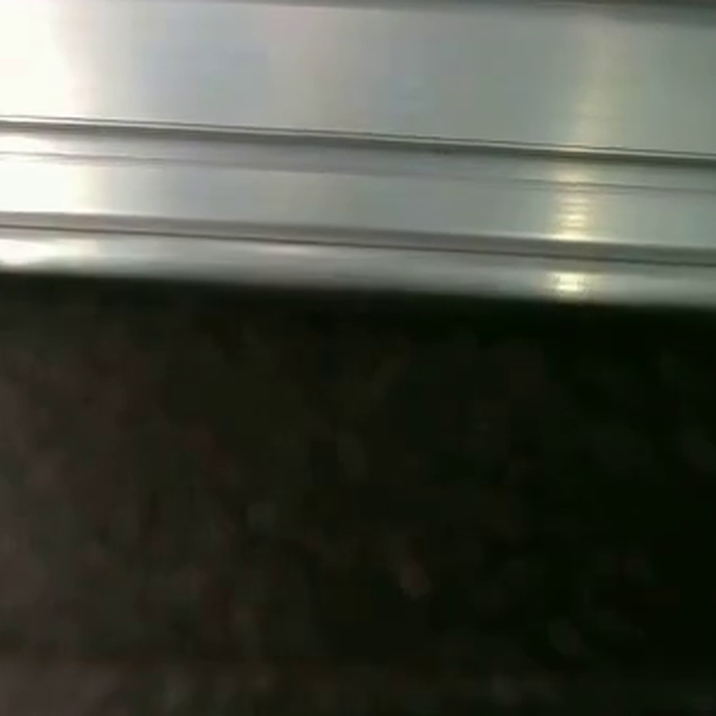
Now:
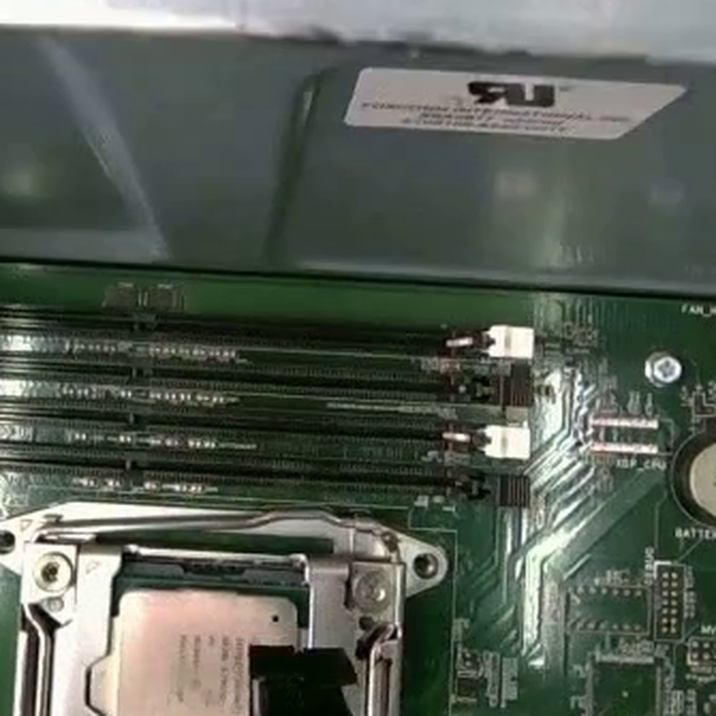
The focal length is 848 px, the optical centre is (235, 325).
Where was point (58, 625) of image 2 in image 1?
out of view
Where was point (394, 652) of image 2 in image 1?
out of view
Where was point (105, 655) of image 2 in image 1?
out of view
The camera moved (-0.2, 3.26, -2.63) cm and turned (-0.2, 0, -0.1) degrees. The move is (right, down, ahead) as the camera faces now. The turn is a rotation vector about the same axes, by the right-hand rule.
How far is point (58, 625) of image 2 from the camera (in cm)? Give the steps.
Same point in image 1: out of view, so can't triangulate
Estimated depth ≈ 18.5 cm
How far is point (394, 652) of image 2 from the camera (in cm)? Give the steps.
Same point in image 1: out of view, so can't triangulate
Estimated depth ≈ 18.2 cm
